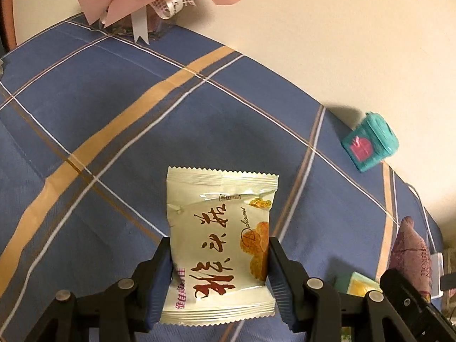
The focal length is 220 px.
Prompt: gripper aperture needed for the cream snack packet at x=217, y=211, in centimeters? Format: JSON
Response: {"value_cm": 4.7}

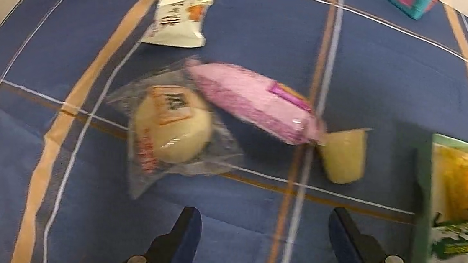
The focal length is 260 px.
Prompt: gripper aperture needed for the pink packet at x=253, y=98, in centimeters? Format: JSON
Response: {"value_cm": 3.3}

